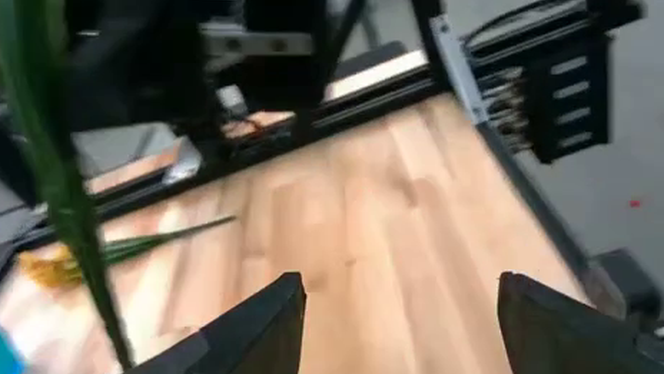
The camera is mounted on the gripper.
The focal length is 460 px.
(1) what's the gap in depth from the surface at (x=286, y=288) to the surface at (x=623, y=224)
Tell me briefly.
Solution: Something like 1.283 m.
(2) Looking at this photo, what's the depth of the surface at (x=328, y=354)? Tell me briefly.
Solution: Roughly 0.396 m.
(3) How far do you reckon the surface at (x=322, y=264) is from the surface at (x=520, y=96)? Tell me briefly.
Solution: Roughly 0.419 m in a straight line.
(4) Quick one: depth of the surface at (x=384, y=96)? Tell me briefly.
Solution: 0.691 m from the camera.
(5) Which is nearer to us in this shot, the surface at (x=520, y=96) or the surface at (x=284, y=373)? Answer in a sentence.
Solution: The surface at (x=284, y=373) is closer to the camera.
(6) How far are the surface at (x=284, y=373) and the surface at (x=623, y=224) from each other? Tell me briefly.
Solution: Around 1.587 m, point to point.
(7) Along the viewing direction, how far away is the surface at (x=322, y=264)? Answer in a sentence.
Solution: The depth is 0.488 m.
